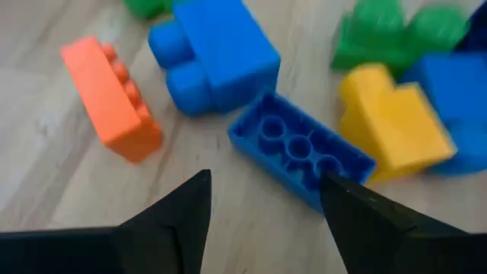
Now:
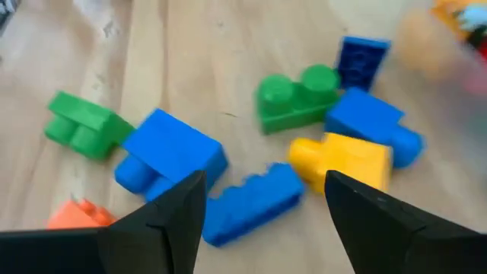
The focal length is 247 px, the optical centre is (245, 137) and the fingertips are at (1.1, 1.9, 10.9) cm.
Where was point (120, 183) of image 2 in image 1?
[152, 47]
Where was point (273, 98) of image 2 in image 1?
[369, 18]
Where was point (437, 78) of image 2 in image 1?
out of view
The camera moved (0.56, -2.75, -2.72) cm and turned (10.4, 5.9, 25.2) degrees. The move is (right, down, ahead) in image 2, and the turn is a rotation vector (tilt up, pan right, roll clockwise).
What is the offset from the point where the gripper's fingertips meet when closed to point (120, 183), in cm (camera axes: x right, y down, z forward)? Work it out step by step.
In image 1: (152, 47)
Lens distortion: small
Without the rotation = (152, 47) rotated by (-10.4, -5.9, -25.2) degrees = (105, 144)
Parallax in y = 144 - 183 = -39 px
Pixels from centre = 144 - 137 = 7 px
Depth = (focal length * move down - pixels from centre * move ahead) / parallax = (247 * (-2.75) - 7 * (-2.72)) / (-39) = (-679.25 - (-19.04)) / (-39) = -660.21 / (-39) = 16.9 cm
Right of the camera = (x - centre x) * depth / focal length = (120 - 245) * 16.9 / 247 = -8.6 cm
Down from the camera = (y - centre y) * depth / focal length = (183 - 137) * 16.9 / 247 = 3.1 cm
Offset = (right, down, depth) - fingertips = (-8.6, 3.1, 16.9) - (1.1, 1.9, 10.9) = (-9.7, 1.2, 6.0) cm
Is that point where the fingertips would close? no
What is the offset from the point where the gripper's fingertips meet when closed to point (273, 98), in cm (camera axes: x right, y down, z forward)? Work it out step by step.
In image 1: (369, 18)
Lens distortion: small
Without the rotation = (369, 18) rotated by (-10.4, -5.9, -25.2) degrees = (286, 40)
Parallax in y = 40 - 98 = -58 px
Pixels from centre = 40 - 137 = -97 px
Depth = (focal length * move down - pixels from centre * move ahead) / parallax = (247 * (-2.75) - (-97) * (-2.72)) / (-58) = (-679.25 - 263.84) / (-58) = -943.09 / (-58) = 16.3 cm
Right of the camera = (x - centre x) * depth / focal length = (273 - 245) * 16.3 / 247 = 1.8 cm
Down from the camera = (y - centre y) * depth / focal length = (98 - 137) * 16.3 / 247 = -2.6 cm
Offset = (right, down, depth) - fingertips = (1.8, -2.6, 16.3) - (1.1, 1.9, 10.9) = (0.7, -4.5, 5.4) cm
Is that point where the fingertips would close? no
